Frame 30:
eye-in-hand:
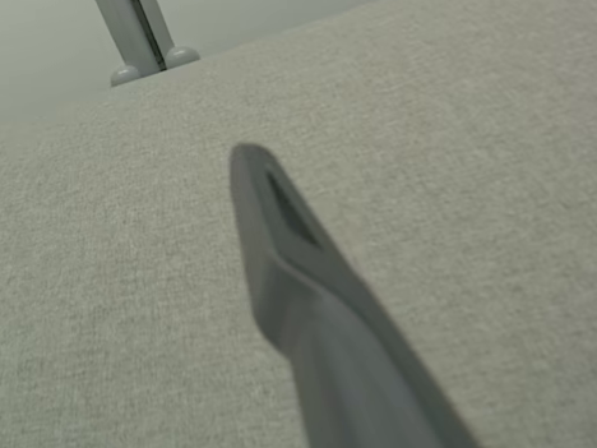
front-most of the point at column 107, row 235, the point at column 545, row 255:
the point at column 545, row 255
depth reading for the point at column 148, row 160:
32.6 cm
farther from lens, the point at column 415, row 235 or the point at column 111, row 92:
the point at column 111, row 92
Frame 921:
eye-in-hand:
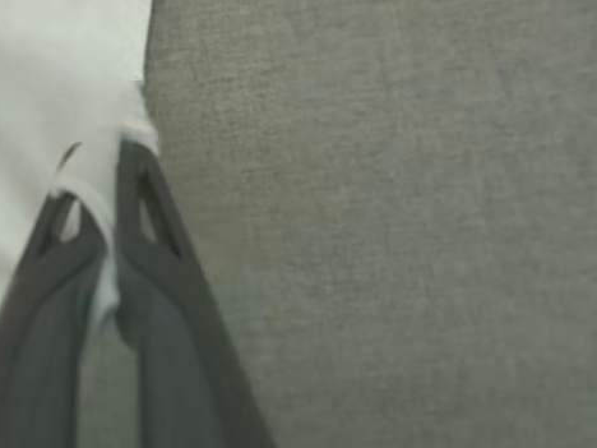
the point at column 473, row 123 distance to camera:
18.1 cm
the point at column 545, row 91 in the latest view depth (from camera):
18.3 cm
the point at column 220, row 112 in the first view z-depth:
34.9 cm
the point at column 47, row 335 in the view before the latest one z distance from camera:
24.8 cm
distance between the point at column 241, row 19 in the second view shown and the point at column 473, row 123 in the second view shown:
6.7 cm
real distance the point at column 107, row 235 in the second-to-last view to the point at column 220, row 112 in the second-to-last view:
10.3 cm
